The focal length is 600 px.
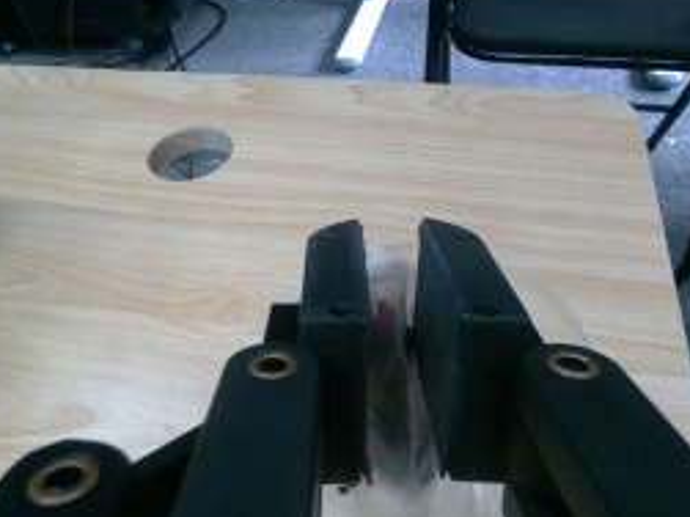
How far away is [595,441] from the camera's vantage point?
60 mm

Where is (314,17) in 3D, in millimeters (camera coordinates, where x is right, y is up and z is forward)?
(-88, 699, 1717)

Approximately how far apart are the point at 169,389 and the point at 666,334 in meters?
0.20

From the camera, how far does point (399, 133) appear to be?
0.34 meters

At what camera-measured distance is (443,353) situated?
0.09m

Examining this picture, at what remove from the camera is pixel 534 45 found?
0.74 metres

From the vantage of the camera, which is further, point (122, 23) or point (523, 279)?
point (122, 23)

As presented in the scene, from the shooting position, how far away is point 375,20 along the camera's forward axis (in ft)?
5.33

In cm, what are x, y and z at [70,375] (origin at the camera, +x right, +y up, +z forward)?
(-11.5, -4.9, 24.7)

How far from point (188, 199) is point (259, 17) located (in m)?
1.59

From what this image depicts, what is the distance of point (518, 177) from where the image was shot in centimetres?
31.0

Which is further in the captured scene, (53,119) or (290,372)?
(53,119)

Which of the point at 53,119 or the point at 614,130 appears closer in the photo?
the point at 614,130

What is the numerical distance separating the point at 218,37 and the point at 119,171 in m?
1.49

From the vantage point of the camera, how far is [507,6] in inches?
30.78

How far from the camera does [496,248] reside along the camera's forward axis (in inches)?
10.95
